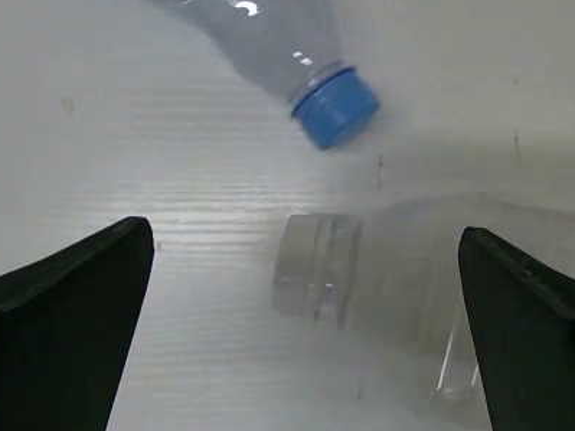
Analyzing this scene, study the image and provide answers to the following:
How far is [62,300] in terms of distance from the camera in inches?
4.17

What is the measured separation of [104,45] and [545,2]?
212 millimetres

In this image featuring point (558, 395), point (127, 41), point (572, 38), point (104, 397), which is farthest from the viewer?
point (127, 41)

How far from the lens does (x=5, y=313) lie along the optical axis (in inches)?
3.50

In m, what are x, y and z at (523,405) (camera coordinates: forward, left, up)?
(0.103, -0.043, -0.035)

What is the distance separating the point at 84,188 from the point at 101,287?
16.6cm

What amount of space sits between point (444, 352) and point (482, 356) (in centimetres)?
13.4

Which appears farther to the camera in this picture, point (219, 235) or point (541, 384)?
point (219, 235)

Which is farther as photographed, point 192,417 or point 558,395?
point 192,417

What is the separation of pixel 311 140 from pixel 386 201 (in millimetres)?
45

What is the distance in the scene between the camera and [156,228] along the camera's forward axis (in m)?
0.27

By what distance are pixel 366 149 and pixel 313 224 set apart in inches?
1.68

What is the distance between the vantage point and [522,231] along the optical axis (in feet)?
0.83

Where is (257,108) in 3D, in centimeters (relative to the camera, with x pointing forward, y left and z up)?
(26.6, 1.4, 5.1)

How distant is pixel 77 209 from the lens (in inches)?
10.89

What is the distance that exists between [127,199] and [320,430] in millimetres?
139

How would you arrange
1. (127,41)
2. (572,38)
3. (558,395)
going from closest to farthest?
(558,395) < (572,38) < (127,41)

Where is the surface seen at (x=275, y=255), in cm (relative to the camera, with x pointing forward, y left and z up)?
(26.6, 0.5, -1.8)

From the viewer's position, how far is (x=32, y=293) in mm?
98

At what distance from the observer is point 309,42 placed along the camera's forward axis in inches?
10.36

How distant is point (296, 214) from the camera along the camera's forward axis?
0.26 metres

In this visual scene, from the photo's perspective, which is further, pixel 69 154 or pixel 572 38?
pixel 69 154

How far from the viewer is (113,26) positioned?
0.901ft
